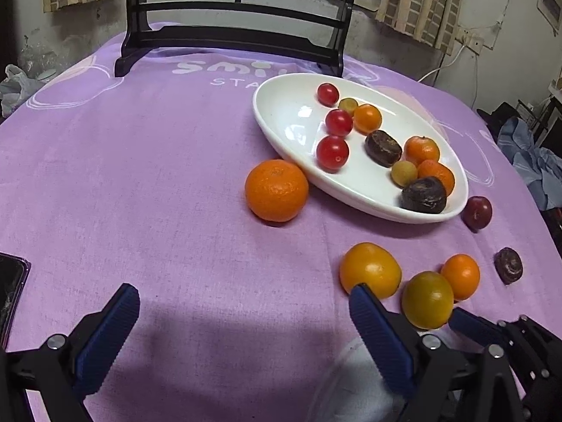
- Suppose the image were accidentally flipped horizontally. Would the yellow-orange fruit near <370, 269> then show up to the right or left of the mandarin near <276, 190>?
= left
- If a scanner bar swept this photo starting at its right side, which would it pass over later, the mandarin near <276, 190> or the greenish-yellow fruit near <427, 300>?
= the mandarin
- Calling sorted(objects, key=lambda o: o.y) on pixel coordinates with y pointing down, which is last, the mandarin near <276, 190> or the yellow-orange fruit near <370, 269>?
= the yellow-orange fruit
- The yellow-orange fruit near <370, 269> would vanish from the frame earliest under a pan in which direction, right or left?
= left
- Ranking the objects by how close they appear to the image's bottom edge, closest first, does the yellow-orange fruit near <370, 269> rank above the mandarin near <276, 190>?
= yes
